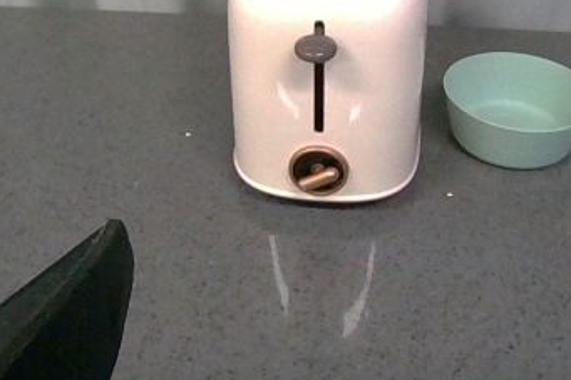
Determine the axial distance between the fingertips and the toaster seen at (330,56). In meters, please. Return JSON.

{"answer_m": 0.26}

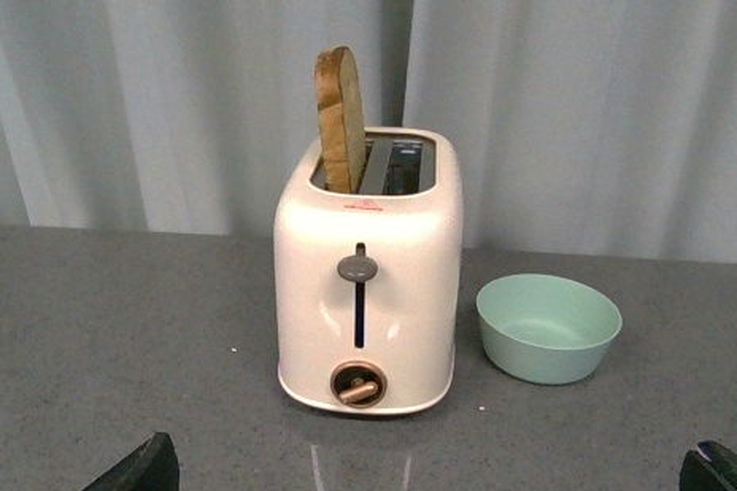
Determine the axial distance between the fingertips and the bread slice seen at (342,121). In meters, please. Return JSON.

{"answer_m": 0.36}

